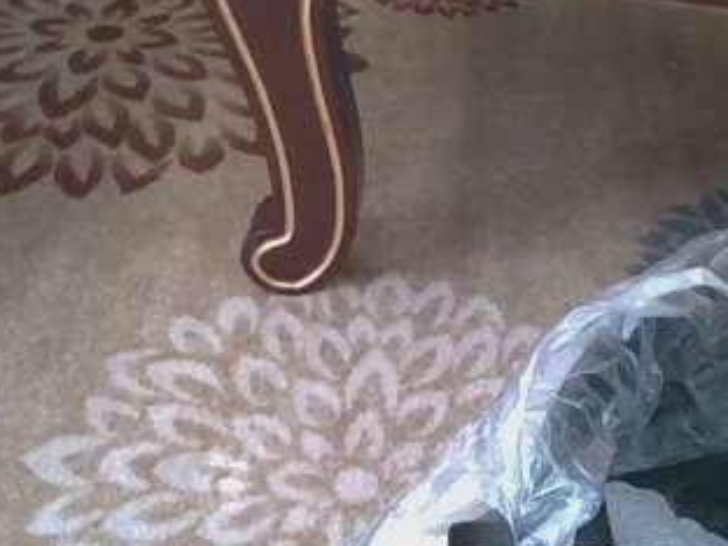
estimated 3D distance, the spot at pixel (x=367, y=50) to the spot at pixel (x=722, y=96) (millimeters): 426
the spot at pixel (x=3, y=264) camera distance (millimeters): 815
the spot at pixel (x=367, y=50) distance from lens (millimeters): 1104
